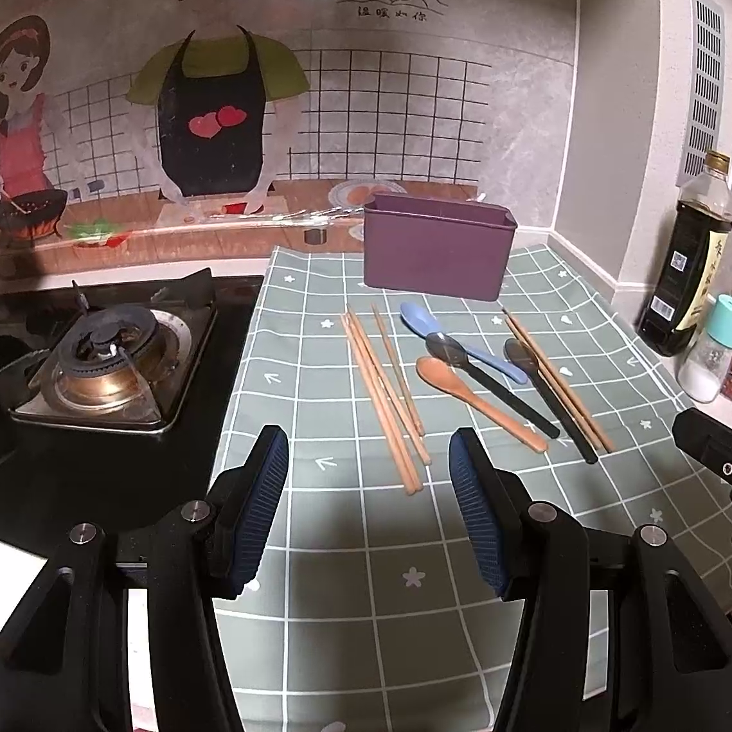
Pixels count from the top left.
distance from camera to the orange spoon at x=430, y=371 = 36 cm
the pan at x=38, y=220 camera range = 50 cm
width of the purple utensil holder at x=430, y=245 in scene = 18 cm
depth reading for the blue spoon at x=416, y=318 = 42 cm
